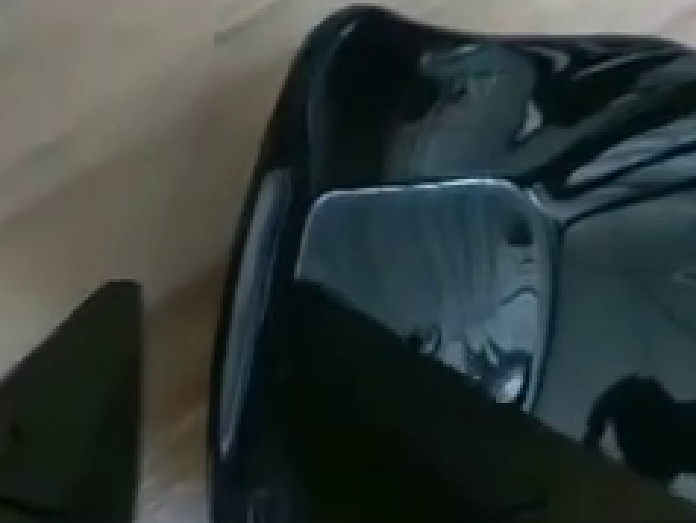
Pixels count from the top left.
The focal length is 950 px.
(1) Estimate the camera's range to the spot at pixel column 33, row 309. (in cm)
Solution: I'd say 10.7 cm.
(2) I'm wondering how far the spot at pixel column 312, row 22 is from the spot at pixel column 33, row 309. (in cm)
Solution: Looks like 4.8 cm.
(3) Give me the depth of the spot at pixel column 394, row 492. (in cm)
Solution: I'd say 7.6 cm.
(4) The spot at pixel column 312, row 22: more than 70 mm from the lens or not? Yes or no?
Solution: yes
